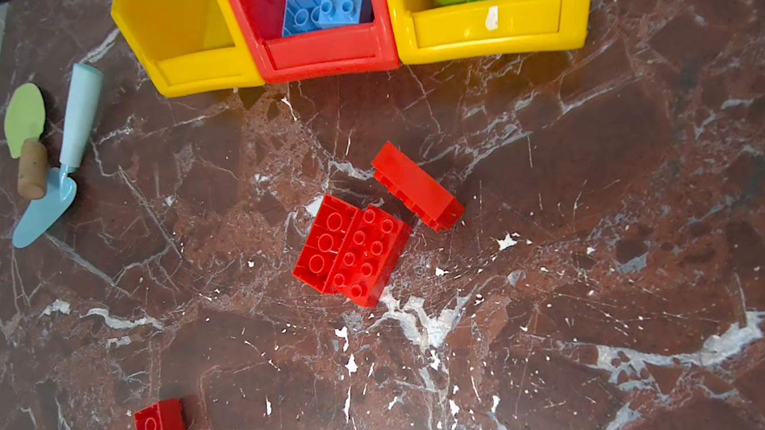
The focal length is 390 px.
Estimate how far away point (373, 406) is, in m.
0.28
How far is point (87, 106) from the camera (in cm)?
41.8
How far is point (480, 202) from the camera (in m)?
0.27
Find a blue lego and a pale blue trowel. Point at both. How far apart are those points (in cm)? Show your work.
Blue lego: at (303, 7), depth ≈ 31.7 cm
Pale blue trowel: at (45, 210), depth ≈ 42.7 cm
Gap in the image plane ≈ 34.4 cm
Depth gap = 42.7 - 31.7 = 11.0 cm
Straight-line distance = sqrt(gap in the image plane^2 + depth gap^2) = sqrt(34.4^2 + 11.0^2) = 36.1 cm
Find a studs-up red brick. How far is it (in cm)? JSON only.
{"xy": [161, 429], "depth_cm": 32.5}
